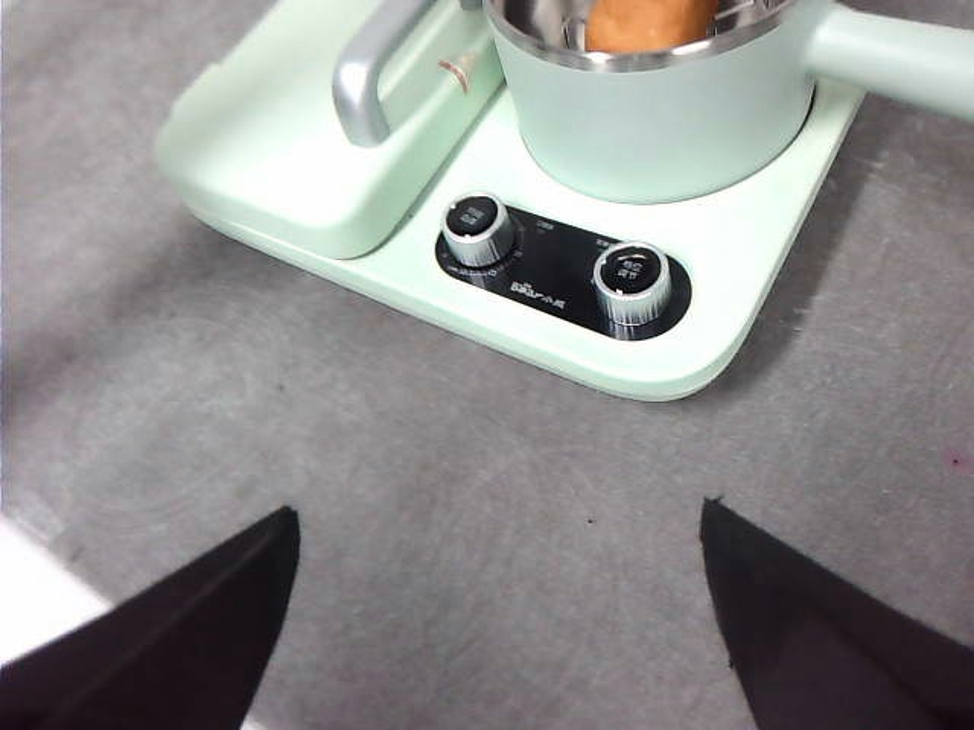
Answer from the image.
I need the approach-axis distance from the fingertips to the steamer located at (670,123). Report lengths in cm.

About 20.9 centimeters, forward only.

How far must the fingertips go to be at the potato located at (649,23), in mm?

That's about 250 millimeters.

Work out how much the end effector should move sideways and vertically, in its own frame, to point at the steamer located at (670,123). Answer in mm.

Shift 73 millimeters right and 61 millimeters up.

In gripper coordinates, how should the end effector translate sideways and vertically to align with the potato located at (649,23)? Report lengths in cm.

Go 6.3 centimeters right and 10.1 centimeters up.

